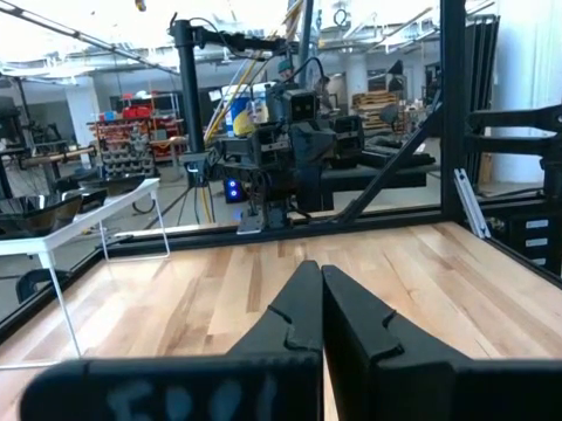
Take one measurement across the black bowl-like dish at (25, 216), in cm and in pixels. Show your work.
Actual span ≈ 4.3 cm
Opposite edges: (19, 198), (23, 237)
Span in pixels = √((23 − 19)² + (237 − 198)²) = 39 px
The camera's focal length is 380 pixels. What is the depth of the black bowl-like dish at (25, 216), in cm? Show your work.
Distance from the camera = focal length × actual span / span in pixels = 380 × 4.3 / 39 = 41.9 cm
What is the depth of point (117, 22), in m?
3.831
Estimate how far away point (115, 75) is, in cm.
402.0
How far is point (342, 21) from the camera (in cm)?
367.8
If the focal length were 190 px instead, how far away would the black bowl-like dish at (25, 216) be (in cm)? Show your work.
Distance from the camera = focal length × actual span / span in pixels = 190 × 4.3 / 39 = 20.9 cm
